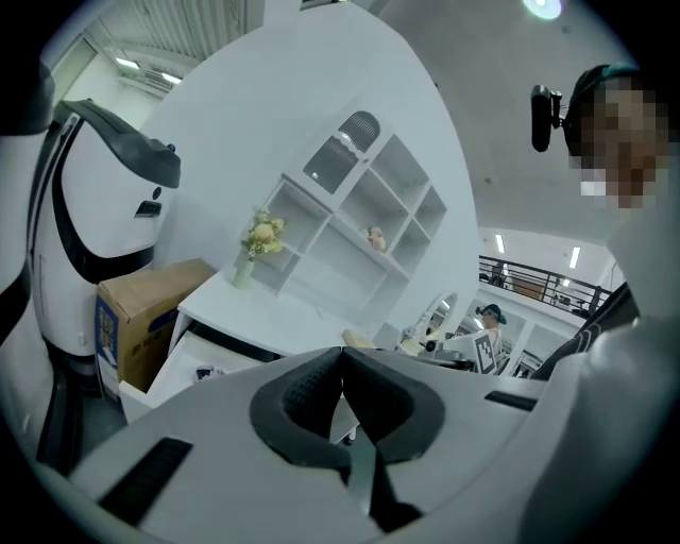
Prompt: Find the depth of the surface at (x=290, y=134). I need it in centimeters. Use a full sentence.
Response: Along the camera's viewing axis, the surface at (x=290, y=134) is 81.2 cm out.

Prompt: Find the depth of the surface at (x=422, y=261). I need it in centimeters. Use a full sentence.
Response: Along the camera's viewing axis, the surface at (x=422, y=261) is 112.3 cm out.

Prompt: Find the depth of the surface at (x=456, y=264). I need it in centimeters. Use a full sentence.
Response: Along the camera's viewing axis, the surface at (x=456, y=264) is 174.8 cm out.

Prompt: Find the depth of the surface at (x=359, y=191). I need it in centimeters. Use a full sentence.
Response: Along the camera's viewing axis, the surface at (x=359, y=191) is 106.0 cm out.

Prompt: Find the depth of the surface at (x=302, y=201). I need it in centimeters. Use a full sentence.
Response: Along the camera's viewing axis, the surface at (x=302, y=201) is 84.3 cm out.

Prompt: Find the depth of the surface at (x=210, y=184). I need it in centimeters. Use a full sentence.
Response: Along the camera's viewing axis, the surface at (x=210, y=184) is 73.4 cm out.

